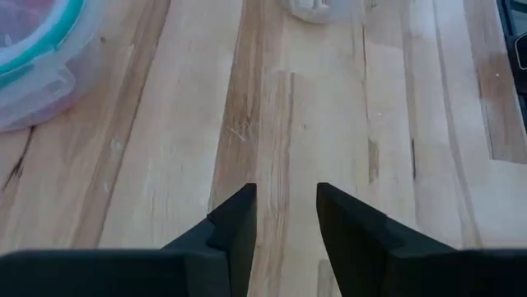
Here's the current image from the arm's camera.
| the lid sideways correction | 0.131 m to the left. |
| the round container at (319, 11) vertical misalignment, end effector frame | 0.100 m up. |
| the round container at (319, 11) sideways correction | 0.047 m to the right. |
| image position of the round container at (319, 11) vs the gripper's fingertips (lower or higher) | Higher. |
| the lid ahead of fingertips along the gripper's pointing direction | 0.061 m. |
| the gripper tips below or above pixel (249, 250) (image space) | Above. |
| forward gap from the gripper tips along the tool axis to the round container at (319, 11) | 0.228 m. |
